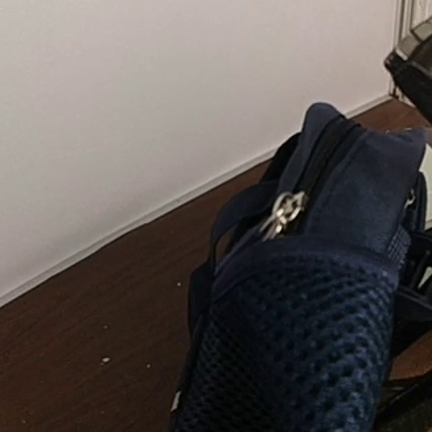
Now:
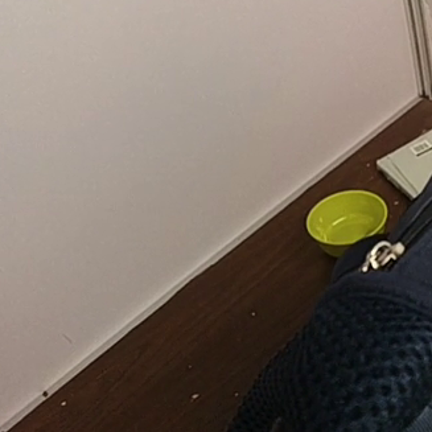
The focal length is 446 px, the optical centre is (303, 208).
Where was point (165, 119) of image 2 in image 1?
[129, 64]
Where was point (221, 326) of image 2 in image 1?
[144, 291]
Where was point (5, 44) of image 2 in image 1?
out of view
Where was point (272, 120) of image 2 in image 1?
[237, 88]
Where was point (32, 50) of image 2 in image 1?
out of view
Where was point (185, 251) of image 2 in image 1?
[121, 204]
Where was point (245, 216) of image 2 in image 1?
[189, 179]
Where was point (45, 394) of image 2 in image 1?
out of view
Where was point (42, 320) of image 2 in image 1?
out of view
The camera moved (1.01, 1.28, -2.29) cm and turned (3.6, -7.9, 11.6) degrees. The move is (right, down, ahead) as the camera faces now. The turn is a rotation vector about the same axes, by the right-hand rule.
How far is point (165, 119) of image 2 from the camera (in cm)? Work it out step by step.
Match in image 1: (129, 64)
Lens distortion: too large to triangulate
Depth ≈ 59.3 cm
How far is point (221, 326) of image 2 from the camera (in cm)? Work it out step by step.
Match in image 1: (144, 291)
Lens distortion: too large to triangulate
Depth ≈ 58.1 cm
